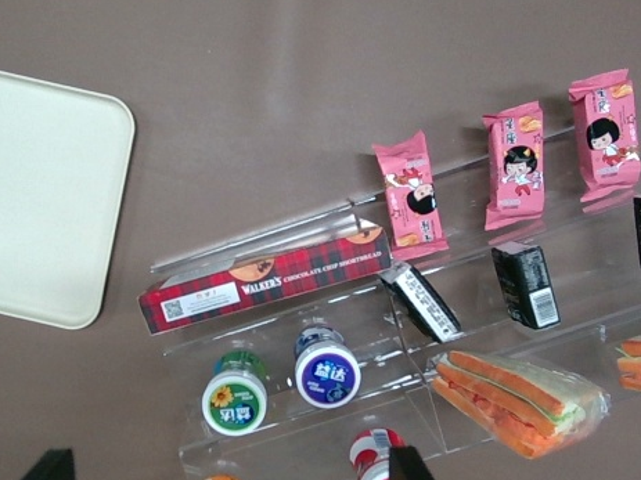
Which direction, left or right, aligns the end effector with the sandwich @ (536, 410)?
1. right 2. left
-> 1
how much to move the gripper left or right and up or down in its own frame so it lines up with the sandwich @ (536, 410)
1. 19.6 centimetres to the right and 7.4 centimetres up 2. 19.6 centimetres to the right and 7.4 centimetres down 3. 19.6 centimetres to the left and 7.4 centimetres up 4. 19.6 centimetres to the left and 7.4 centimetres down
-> 2
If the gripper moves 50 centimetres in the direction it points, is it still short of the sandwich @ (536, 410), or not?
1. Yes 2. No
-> 2
